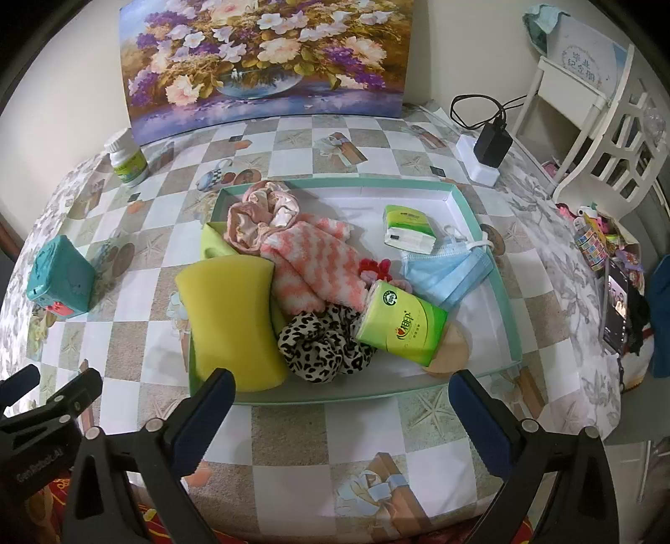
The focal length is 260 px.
Input: How far from the camera would you say the spot at pixel column 316, row 398 is? Tell me briefly.
Output: 199 mm from the camera.
Input: what is distance of the spot at pixel column 486, row 167 to the camera
Tell me briefly.
Output: Roughly 333 mm from the viewpoint.
Input: Is the camera more than 300 mm away from the spot at pixel column 384, row 296?
Output: no
Input: What's the camera depth reading for the spot at pixel column 347, row 235? Answer in a sentence.
Output: I'd say 255 mm.
Input: How far from the camera would you say the spot at pixel column 537, row 314 is? Answer in a sentence.
Output: The spot at pixel column 537, row 314 sits about 249 mm away.
Input: dist the spot at pixel column 384, row 296 to the spot at pixel column 486, row 167? Answer in a sentence.
Output: My estimate is 330 mm.
Input: What distance is the spot at pixel column 439, row 131 from the camera at? Tell me briefly.
Output: 416 mm, roughly.
